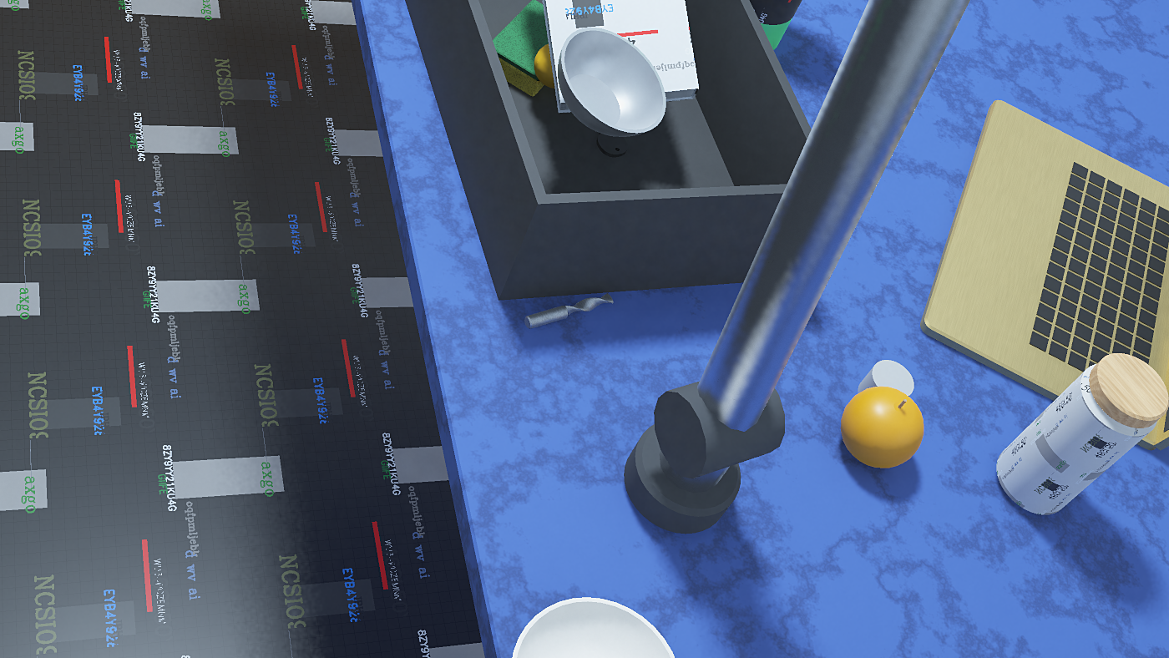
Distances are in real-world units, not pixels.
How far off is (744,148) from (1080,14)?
1.879 ft

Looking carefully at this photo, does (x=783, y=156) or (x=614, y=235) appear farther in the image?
(x=783, y=156)

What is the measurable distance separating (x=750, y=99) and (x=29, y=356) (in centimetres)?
120.2

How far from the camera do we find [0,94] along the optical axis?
2.233 m

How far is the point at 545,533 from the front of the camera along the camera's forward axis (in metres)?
1.024

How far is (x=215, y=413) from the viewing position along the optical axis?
6.631 ft

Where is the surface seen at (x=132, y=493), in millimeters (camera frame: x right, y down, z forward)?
(-604, 219, 1917)

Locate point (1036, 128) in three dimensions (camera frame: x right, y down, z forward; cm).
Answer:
(45.5, -20.2, 144.3)

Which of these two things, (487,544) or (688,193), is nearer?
(487,544)

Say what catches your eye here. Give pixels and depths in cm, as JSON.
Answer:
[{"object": "jar", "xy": [1082, 433], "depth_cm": 108.0}, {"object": "laptop", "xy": [1054, 260], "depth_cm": 133.3}]

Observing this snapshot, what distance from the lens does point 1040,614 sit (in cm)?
111.0

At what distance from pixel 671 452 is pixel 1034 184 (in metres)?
0.585

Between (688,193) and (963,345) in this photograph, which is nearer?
(688,193)

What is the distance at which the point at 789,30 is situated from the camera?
143.8 cm

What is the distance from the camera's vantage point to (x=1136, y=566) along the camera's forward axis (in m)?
1.166

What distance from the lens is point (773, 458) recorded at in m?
1.122

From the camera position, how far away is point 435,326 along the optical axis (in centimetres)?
110.1

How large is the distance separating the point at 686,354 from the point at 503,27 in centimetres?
36.9
